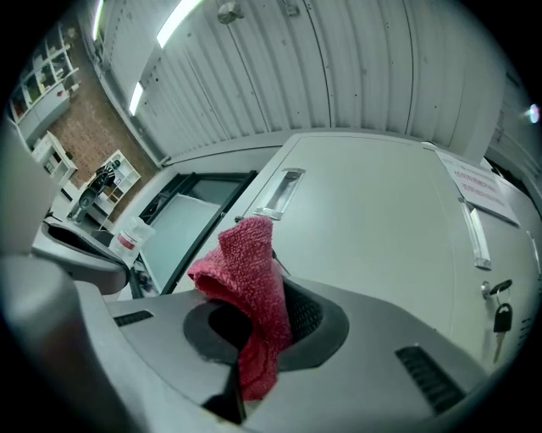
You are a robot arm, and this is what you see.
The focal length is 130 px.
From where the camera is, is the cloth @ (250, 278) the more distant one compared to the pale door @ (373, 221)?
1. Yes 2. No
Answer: 2
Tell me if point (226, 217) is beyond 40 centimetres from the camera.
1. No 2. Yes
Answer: 1
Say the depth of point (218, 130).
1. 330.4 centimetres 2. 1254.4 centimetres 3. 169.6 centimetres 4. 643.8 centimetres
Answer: 3
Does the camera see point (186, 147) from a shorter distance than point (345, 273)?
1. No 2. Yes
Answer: 1
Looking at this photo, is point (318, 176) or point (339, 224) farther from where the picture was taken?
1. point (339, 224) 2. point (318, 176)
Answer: 2
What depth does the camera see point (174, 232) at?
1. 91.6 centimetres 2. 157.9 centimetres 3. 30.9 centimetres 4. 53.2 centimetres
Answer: 2
